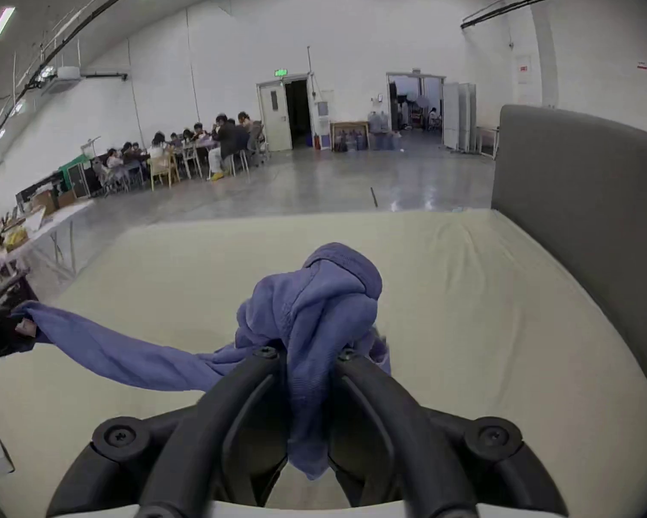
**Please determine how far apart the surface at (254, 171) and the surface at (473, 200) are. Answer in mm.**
4009 mm.

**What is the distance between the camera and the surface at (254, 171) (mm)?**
4636 mm.

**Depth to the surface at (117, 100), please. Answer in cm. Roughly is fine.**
509 cm.

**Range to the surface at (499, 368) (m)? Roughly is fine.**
0.37 m.

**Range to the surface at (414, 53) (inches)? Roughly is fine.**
188 in.

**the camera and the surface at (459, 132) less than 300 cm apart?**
Nope.

